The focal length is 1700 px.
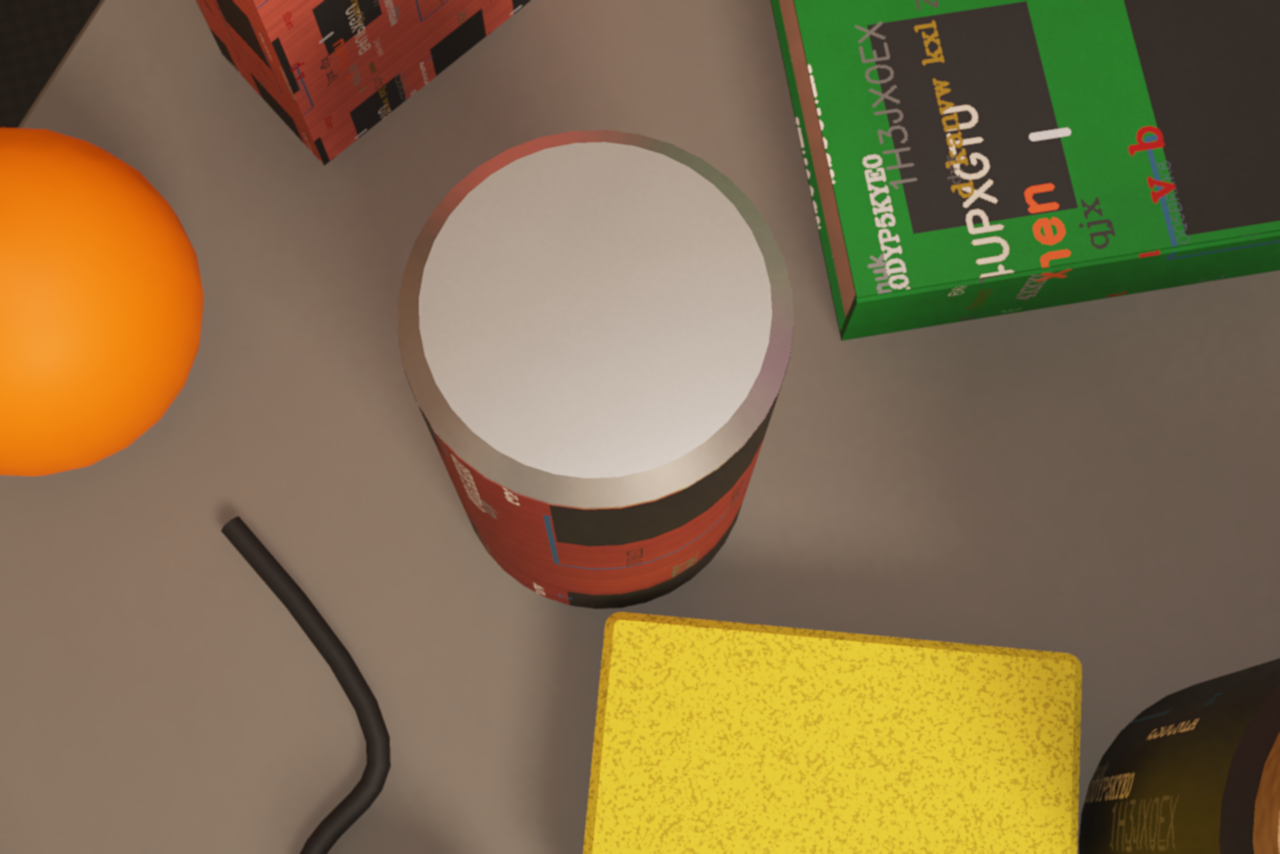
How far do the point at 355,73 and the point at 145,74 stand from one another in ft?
0.216

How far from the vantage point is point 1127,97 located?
39.0 cm

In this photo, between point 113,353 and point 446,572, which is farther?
point 446,572

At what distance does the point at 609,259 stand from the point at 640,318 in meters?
0.011

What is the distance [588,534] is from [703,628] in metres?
0.074

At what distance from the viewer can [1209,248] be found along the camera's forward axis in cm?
38.4

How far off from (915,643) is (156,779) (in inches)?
6.70

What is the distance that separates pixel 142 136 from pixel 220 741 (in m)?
0.149

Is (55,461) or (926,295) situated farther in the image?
(926,295)

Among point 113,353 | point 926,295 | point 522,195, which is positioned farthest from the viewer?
point 926,295

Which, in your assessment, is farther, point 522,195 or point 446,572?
point 446,572

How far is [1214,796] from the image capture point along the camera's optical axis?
0.290m

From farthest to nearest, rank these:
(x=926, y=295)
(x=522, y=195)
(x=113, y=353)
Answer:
(x=926, y=295), (x=113, y=353), (x=522, y=195)

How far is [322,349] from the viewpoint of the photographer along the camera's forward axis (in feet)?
1.327

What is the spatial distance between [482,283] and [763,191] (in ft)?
0.493

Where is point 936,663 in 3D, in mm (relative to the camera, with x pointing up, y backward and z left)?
(-50, -362, -63)

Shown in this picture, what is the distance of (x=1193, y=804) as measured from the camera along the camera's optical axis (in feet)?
0.984

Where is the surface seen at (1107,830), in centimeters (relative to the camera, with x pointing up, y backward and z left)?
(-8.3, -35.1, -9.6)

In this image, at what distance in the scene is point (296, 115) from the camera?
39.4 centimetres

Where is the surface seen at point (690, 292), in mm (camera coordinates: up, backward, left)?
(22, -280, -8)

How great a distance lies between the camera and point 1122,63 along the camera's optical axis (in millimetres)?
393

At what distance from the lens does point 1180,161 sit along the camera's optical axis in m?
0.387

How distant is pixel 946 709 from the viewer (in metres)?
0.359
